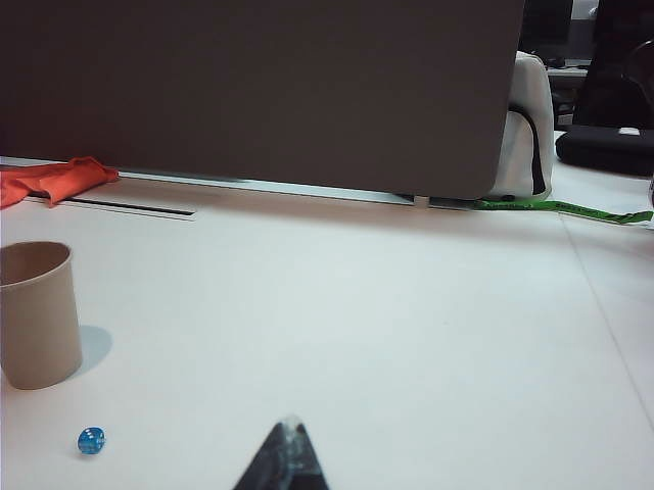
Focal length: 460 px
Quick one: depth of the spot at x=386, y=292?
48.3 centimeters
I'm trying to tell which is farther from the camera, the spot at x=613, y=320 or the spot at x=131, y=62.
the spot at x=131, y=62
Range to the spot at x=203, y=173?
78.7 centimeters
